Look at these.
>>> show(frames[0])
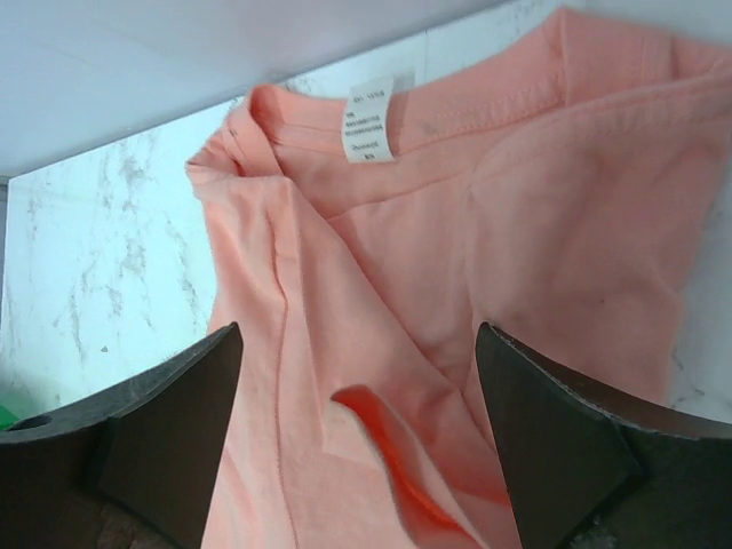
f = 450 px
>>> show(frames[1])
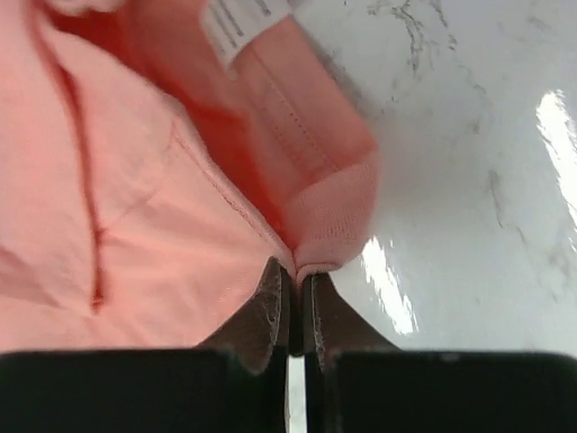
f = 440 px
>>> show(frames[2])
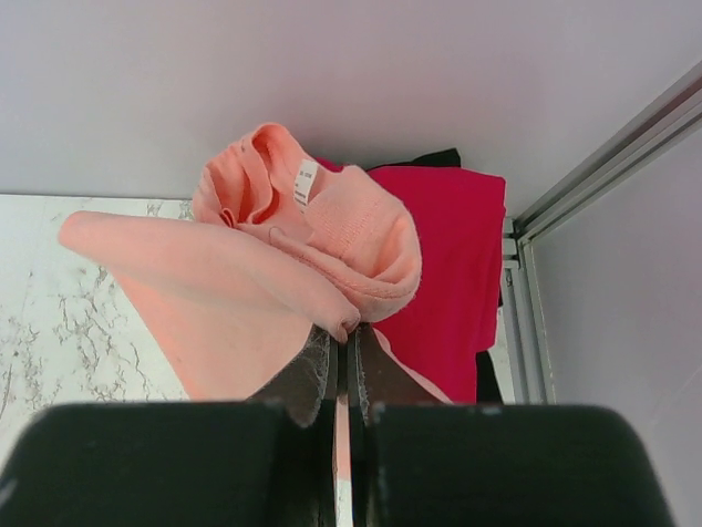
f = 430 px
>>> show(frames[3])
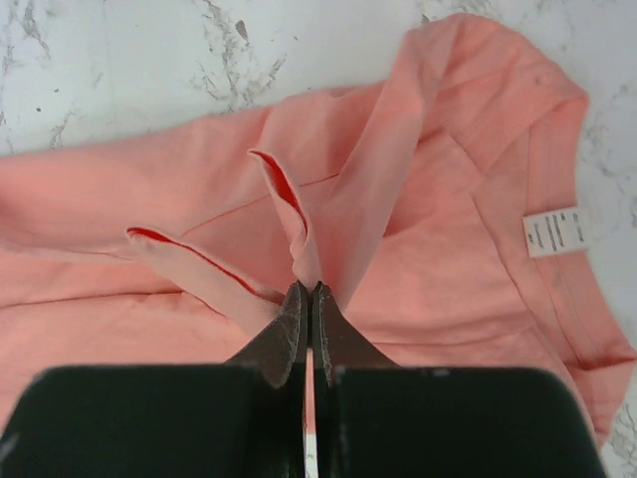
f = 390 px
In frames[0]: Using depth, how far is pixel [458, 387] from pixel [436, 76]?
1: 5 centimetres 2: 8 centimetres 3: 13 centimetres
3

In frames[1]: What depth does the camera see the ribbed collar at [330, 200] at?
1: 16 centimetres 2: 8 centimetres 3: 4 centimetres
1

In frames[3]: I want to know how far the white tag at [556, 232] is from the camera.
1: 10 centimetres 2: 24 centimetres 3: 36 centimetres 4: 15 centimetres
2

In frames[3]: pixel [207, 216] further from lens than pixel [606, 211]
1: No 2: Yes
2

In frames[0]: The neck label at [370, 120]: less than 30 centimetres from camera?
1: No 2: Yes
2

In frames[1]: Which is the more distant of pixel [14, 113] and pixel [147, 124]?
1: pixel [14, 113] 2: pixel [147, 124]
1

